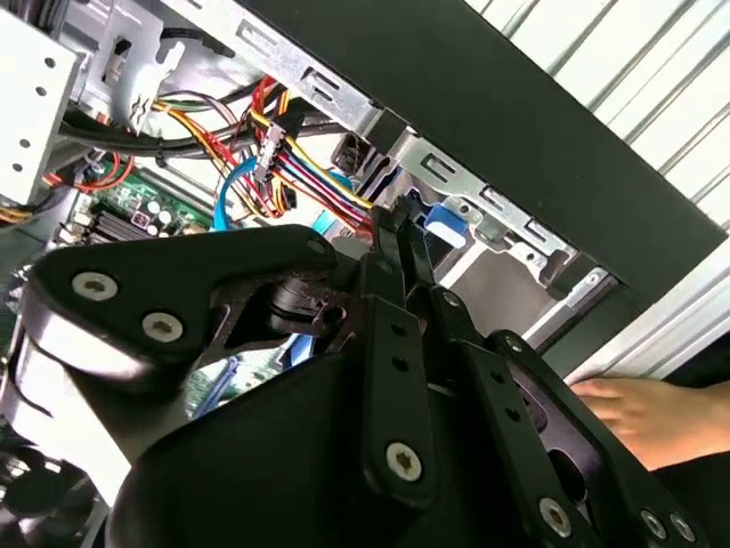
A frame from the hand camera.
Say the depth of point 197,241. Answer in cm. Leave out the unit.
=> 9.2
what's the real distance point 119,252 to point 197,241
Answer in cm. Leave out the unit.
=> 1.7
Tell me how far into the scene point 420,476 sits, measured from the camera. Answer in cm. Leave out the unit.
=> 6.3
